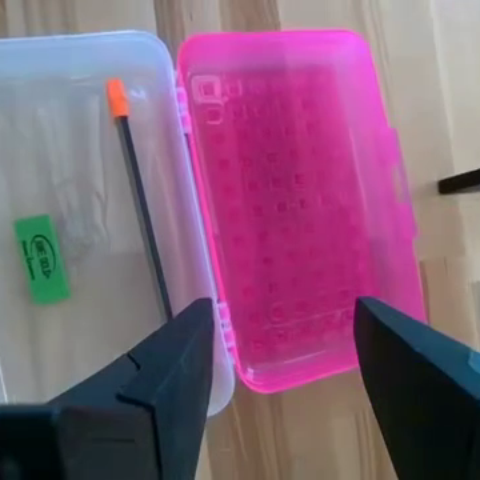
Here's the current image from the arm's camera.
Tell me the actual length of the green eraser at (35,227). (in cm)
4.9
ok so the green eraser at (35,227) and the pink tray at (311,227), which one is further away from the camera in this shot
pink tray
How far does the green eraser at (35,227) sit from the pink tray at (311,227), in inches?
6.9
